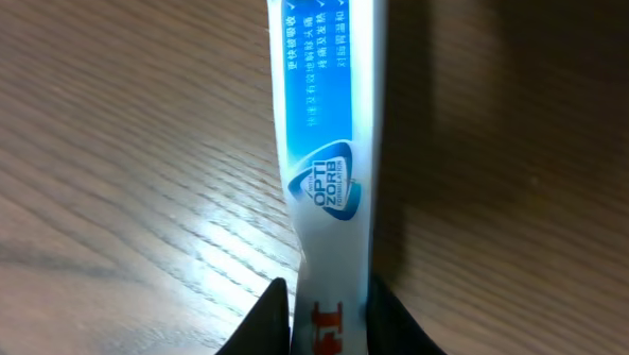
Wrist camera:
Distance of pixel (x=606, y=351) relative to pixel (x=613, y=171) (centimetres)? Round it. 7 centimetres.
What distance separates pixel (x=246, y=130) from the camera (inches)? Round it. 5 inches.
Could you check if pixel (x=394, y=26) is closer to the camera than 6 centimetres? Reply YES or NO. NO.
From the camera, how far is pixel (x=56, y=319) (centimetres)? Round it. 15 centimetres.
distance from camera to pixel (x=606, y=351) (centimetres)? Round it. 12 centimetres.
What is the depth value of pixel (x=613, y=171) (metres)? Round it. 0.12 metres.
